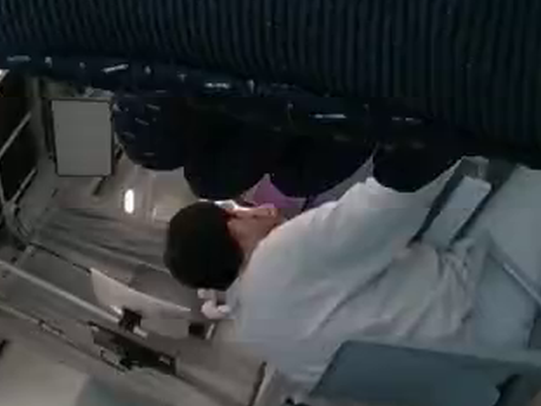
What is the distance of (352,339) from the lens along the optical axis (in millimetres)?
1244

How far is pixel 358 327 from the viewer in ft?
4.347

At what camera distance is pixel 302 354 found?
1359 millimetres

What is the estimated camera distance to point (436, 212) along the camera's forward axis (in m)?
1.460

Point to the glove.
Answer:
(399, 4)

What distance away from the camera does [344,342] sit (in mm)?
1248

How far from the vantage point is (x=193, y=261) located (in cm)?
145.7
